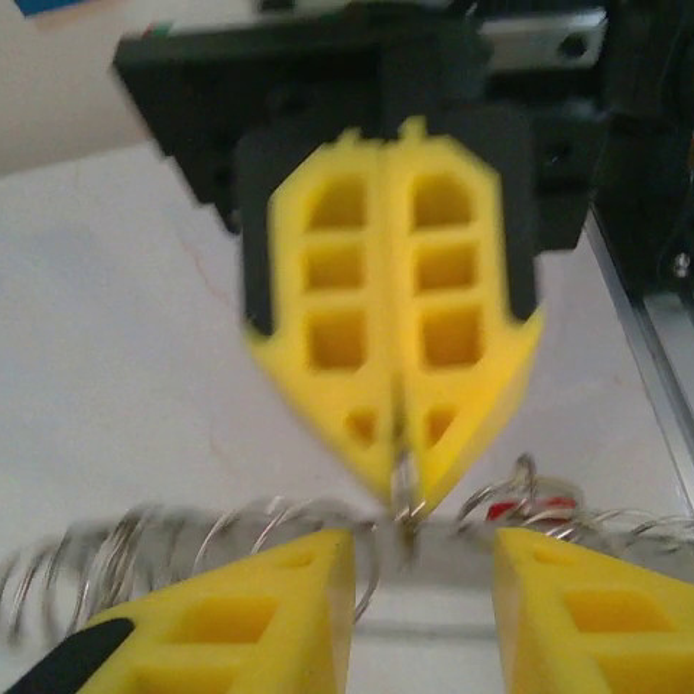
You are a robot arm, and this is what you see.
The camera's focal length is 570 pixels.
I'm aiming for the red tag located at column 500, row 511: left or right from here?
right
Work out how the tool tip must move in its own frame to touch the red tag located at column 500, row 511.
1.7 inches right, 5.2 inches down, 6.3 inches forward
